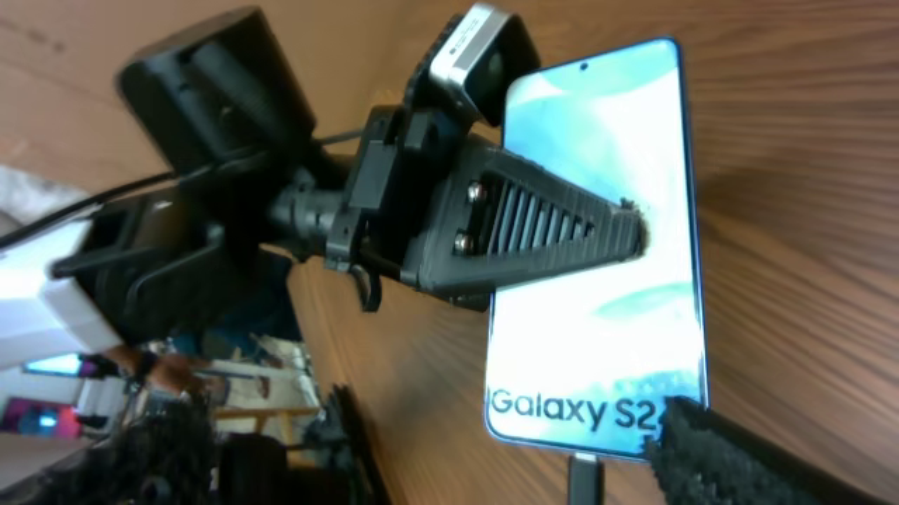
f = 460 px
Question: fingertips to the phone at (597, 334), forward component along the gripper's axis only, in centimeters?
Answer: 5.5 centimeters ahead.

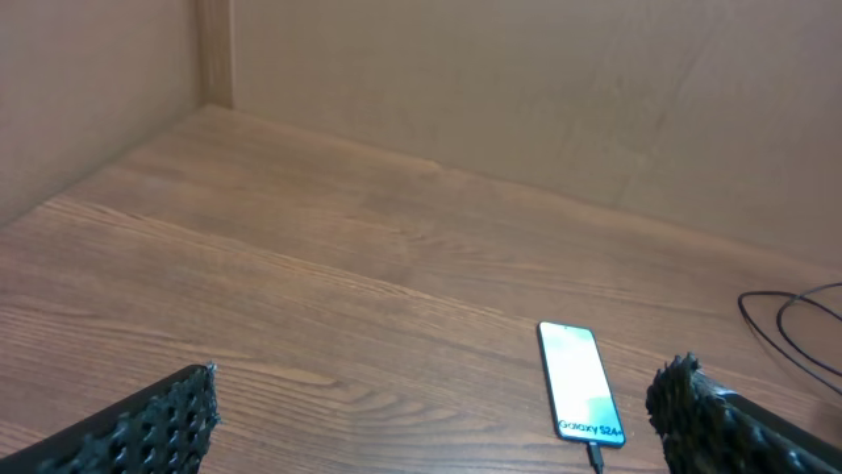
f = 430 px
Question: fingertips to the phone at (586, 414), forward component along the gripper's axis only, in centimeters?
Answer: 26.6 centimeters ahead.

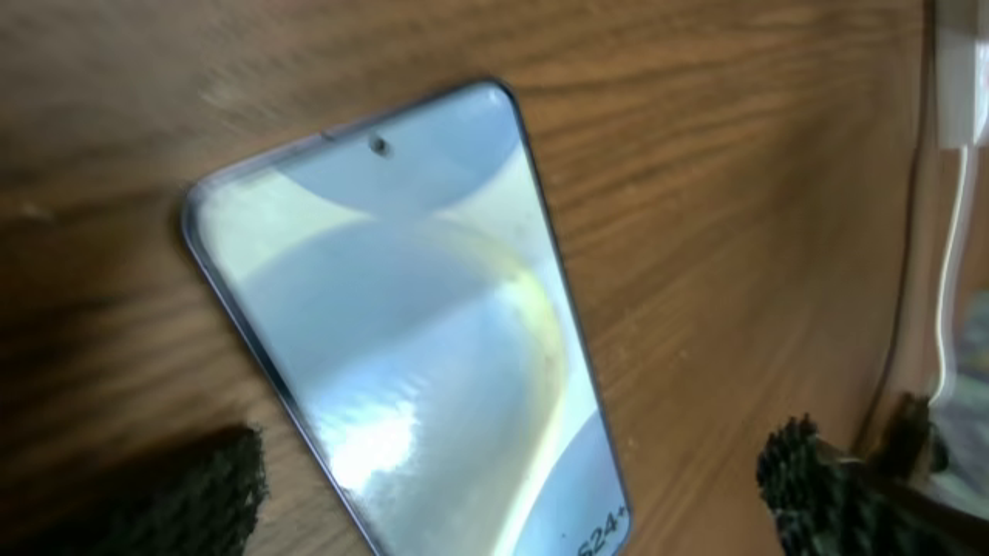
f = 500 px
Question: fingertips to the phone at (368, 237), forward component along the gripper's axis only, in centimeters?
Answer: 2.3 centimeters ahead.

